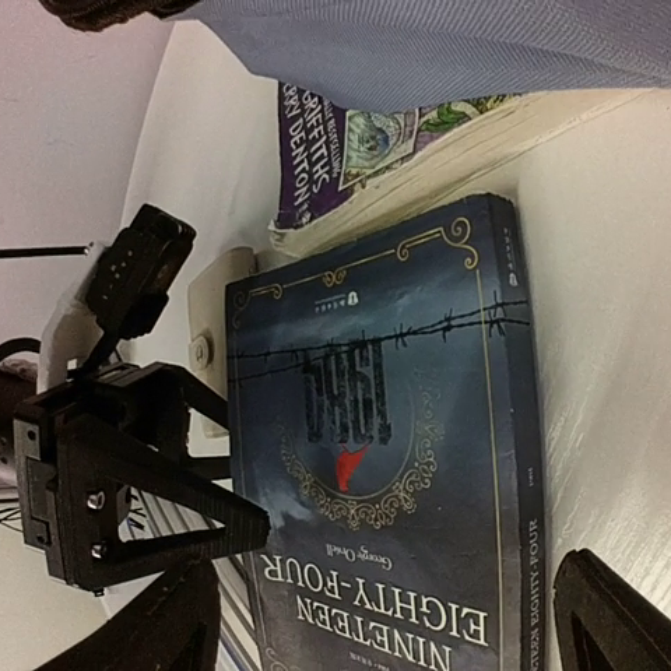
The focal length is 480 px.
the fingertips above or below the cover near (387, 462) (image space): below
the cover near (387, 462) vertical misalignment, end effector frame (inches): down by 1
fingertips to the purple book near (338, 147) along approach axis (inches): 5
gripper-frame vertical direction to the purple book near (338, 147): up
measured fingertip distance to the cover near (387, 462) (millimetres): 75
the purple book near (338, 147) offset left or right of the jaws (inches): left by 1
